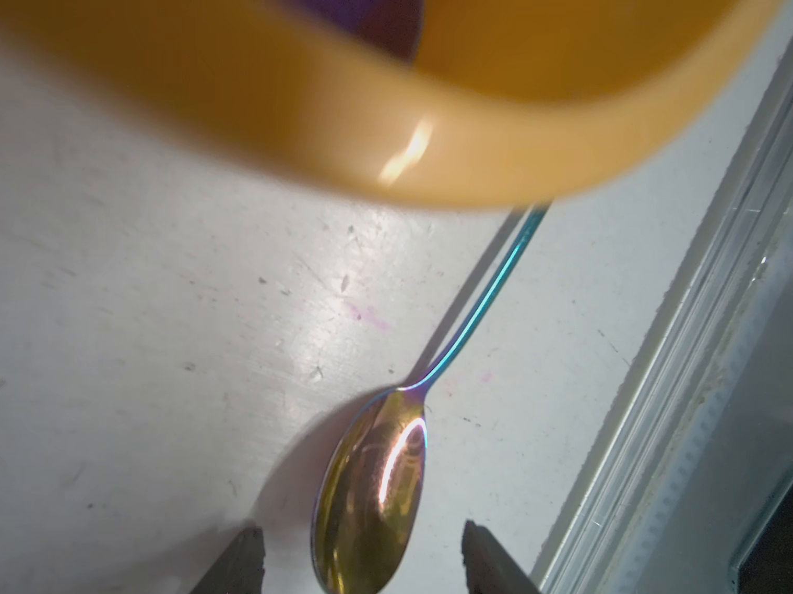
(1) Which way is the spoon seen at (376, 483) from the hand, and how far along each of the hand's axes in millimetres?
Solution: 8 mm to the right, 11 mm up and 7 mm forward, relative to the hand.
